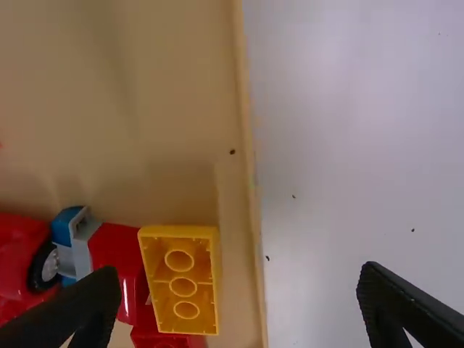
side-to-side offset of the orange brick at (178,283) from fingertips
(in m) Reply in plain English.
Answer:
To line the gripper up with the orange brick at (178,283), it needs to move 0.029 meters to the left.
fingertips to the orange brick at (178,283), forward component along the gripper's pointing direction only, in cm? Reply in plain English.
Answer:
Looking down the gripper's axis, the fingertips are behind the orange brick at (178,283) by 3.0 centimeters.
